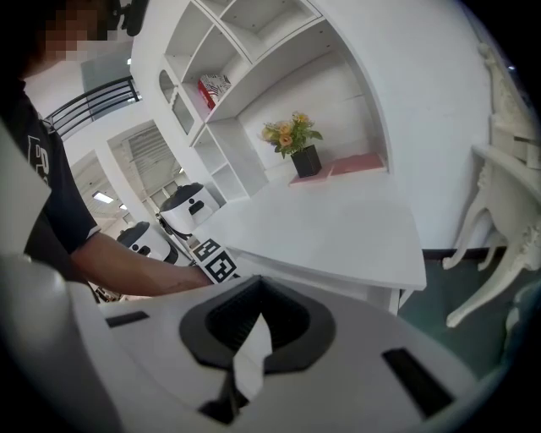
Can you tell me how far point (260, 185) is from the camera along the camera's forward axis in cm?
84.7

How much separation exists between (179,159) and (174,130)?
469mm

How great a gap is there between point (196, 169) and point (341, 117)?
1.57 metres

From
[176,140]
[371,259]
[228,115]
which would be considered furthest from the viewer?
[176,140]

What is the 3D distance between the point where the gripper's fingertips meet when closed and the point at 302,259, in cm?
16.5

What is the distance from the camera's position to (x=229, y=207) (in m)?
0.84

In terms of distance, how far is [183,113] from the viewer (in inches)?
25.01

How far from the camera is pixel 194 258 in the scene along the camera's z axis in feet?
0.79

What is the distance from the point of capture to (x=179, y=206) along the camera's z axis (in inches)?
41.47

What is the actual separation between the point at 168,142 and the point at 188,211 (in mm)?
1272

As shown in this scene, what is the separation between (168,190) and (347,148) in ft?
24.85

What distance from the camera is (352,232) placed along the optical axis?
23.1cm

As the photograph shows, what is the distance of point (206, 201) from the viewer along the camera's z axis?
1250 millimetres

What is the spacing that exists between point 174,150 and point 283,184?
5.835 ft

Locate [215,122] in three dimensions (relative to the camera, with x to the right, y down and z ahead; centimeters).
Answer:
(-28.7, -54.1, 61.1)

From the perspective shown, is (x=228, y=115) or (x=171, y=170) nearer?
(x=228, y=115)

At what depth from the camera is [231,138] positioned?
691 mm

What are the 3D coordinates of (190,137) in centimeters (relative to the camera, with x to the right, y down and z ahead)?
(-49.4, -52.4, 70.0)

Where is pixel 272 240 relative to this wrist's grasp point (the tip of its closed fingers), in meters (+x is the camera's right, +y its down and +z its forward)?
(0.027, 0.013, 0.235)

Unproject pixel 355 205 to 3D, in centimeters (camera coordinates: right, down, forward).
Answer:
(23.0, -2.9, 28.6)

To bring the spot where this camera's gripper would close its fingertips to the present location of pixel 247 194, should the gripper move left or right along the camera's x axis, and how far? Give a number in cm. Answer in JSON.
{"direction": "left", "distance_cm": 10.4}

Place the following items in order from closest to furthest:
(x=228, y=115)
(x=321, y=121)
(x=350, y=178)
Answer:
(x=350, y=178)
(x=321, y=121)
(x=228, y=115)

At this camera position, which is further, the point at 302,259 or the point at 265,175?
the point at 265,175

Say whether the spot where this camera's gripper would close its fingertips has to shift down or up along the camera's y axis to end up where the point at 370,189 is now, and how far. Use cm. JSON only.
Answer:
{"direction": "up", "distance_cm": 12.7}

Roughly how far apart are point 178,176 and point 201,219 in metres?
6.17

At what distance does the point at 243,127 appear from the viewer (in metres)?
0.74

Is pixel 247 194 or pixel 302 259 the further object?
pixel 247 194
